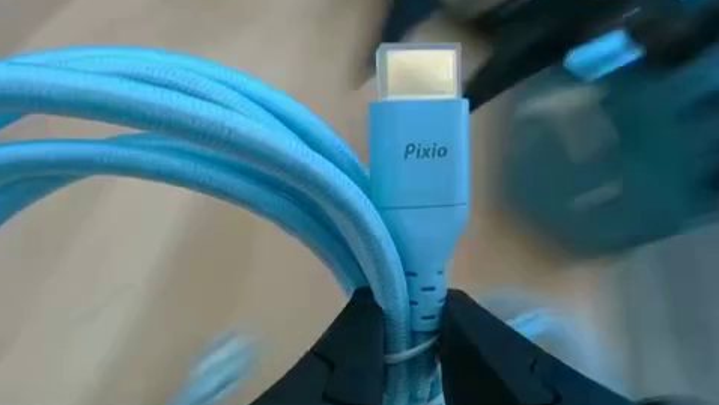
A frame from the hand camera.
the point at <196, 339> depth (from camera):
28.5 centimeters.
the point at <277, 53> depth value:
44.1 centimeters.
the point at <536, 310> camera distance:
40.7 centimeters.
depth at the point at <236, 26>:
43.3 centimeters.
camera-to-point at <400, 384> distance:
9.6 centimeters.
greater camera distance (the point at <139, 347>, the point at <551, 14>):
The point at <139, 347>.
